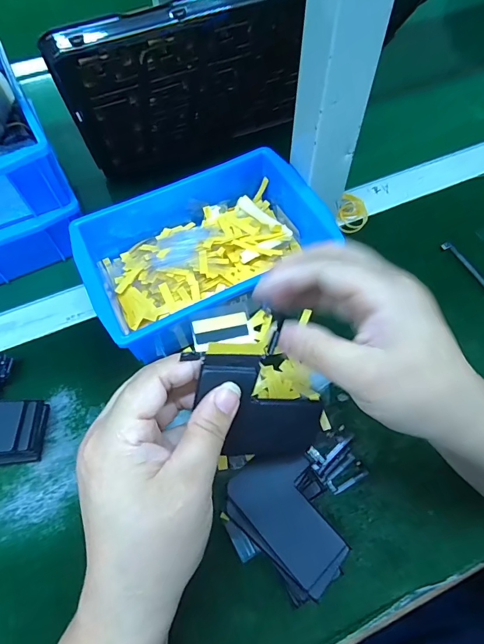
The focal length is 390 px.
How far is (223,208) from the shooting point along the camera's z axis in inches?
15.14

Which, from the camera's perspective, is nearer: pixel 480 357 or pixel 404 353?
pixel 404 353

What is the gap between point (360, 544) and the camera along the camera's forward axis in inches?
10.31

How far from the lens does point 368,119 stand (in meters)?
1.937

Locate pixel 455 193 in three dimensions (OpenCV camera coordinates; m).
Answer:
(0.232, -0.140, 0.419)

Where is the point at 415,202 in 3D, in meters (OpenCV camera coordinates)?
(0.189, -0.130, 0.420)

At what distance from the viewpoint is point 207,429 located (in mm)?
182

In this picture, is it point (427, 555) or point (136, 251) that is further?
point (136, 251)

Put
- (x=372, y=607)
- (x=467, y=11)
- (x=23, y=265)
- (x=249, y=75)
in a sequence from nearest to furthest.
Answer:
1. (x=372, y=607)
2. (x=23, y=265)
3. (x=249, y=75)
4. (x=467, y=11)

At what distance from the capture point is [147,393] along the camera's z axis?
17.6 cm

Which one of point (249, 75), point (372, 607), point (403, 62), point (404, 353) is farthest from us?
point (403, 62)

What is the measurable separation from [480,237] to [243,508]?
0.351 meters

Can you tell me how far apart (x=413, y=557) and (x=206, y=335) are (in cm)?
20.6

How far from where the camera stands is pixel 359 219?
40.5 cm

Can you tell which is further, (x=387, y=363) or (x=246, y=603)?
(x=246, y=603)

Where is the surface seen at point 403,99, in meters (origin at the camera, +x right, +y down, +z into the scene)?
(0.757, -1.043, 1.806)

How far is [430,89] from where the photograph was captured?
170.3 cm

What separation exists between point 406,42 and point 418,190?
5.289 feet

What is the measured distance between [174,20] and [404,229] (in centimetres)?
28.5

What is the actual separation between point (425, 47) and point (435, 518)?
190.9 cm

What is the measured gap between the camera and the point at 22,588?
256 mm

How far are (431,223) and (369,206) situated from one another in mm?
66

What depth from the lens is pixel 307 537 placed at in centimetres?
23.9
